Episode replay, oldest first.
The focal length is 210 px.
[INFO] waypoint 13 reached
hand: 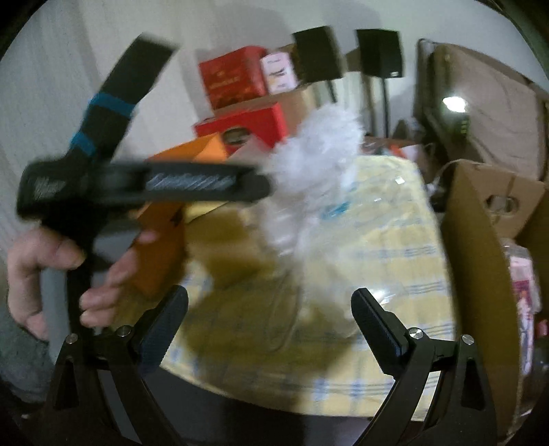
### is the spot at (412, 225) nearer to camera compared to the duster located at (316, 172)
No

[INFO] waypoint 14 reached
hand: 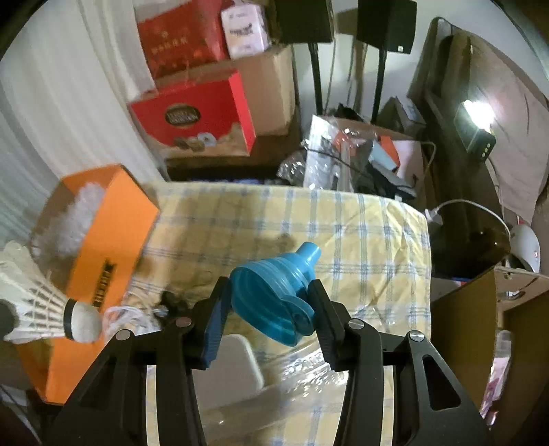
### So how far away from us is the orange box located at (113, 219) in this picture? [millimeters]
Approx. 185 millimeters

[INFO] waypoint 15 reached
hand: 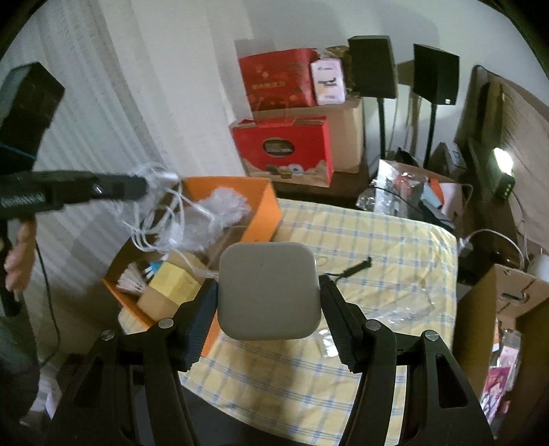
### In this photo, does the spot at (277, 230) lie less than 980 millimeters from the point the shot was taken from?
Yes

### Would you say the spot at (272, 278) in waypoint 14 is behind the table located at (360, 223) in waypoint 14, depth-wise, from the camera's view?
No

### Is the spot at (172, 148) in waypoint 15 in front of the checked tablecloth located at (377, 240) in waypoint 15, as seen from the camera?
No

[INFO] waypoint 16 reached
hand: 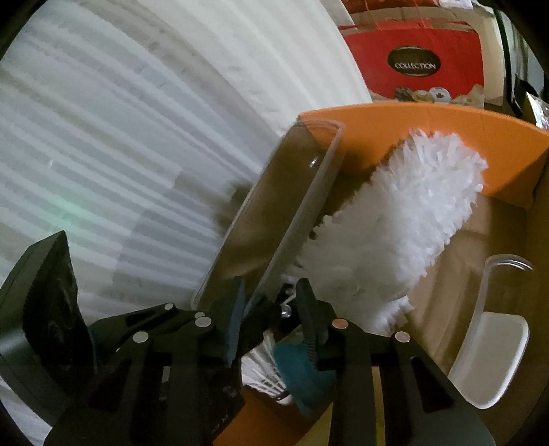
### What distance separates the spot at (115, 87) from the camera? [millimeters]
Approx. 149 millimeters

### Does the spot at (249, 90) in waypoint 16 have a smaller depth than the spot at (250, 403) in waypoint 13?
No

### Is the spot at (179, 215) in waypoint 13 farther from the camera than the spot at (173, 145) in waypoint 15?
No

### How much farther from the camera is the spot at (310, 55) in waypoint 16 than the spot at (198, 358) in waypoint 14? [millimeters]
159 millimeters

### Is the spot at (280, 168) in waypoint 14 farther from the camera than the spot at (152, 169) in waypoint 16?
Yes

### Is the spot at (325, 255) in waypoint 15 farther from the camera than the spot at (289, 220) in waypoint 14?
Yes

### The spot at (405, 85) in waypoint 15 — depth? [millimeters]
Approx. 643 millimeters

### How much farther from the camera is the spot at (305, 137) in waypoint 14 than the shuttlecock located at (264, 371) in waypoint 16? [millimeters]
364 millimeters

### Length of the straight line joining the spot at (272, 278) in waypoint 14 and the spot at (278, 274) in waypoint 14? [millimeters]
Approx. 4 millimeters

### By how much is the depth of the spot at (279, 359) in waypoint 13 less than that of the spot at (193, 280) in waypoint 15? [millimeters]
142 millimeters

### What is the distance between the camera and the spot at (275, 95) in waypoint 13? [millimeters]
Approx. 649 millimeters

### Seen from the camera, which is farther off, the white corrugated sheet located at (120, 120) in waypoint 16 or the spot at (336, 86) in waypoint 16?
The spot at (336, 86) in waypoint 16

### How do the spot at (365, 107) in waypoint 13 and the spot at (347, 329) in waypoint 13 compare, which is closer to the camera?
The spot at (347, 329) in waypoint 13

